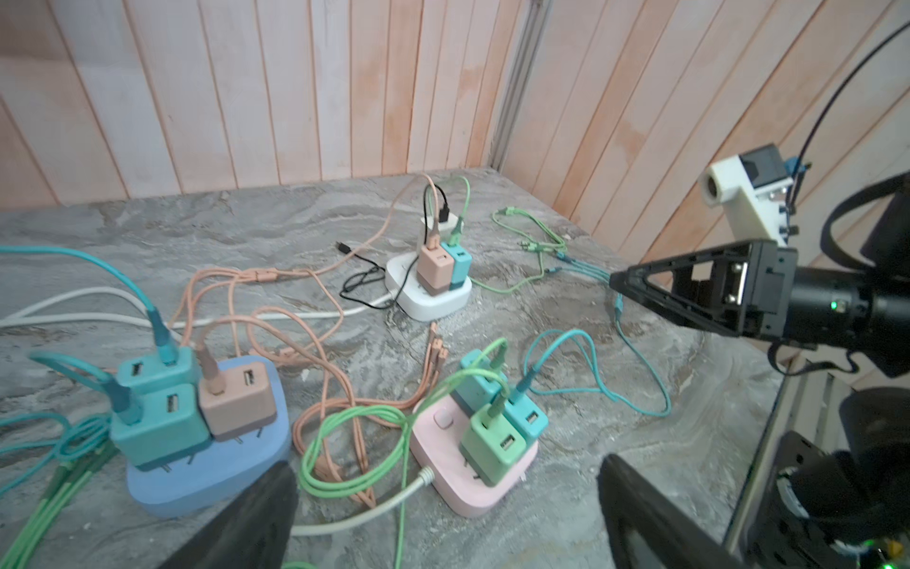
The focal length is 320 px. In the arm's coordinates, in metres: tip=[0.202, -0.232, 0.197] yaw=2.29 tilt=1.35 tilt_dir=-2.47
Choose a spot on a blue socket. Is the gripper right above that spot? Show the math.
Blue socket: pixel (236, 473)
Going straight down, the gripper lands: below the picture
Gap right in the picture ≈ -0.115 m
Gap up in the picture ≈ 0.058 m
Picture right, in the arm's axes = (cos(yaw), sin(yaw)) = (cos(2.29), sin(2.29)) = (-0.659, 0.752)
Picture up, in the arm's axes = (-sin(yaw), cos(yaw)) = (-0.752, -0.659)
Move = gap right × picture right + gap up × picture up = -0.115 × (-0.659, 0.752) + 0.058 × (-0.752, -0.659) = (0.032, -0.125) m
Target = tip + move = (0.202, -0.232) + (0.032, -0.125) = (0.234, -0.357) m
Length of the move = √(0.032² + (-0.125)²) = 0.129 m
Lined up (within 0.02 m)? 0.129 ≥ 0.02, so no
